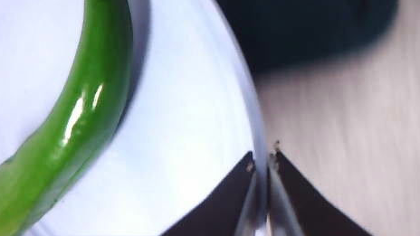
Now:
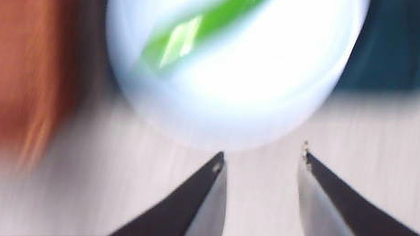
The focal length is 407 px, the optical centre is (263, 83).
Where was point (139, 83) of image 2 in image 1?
hidden
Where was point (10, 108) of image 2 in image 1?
out of view
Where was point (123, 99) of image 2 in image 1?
hidden
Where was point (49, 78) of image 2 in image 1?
out of view
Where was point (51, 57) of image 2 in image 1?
out of view
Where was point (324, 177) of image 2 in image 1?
on the gripper
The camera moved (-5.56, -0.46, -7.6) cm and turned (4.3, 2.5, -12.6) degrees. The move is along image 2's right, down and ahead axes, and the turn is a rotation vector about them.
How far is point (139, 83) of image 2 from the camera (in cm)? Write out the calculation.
In image 1: hidden, so can't triangulate
Estimated depth ≈ 33.5 cm
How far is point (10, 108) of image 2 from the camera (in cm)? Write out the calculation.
In image 1: out of view, so can't triangulate
Estimated depth ≈ 38.6 cm
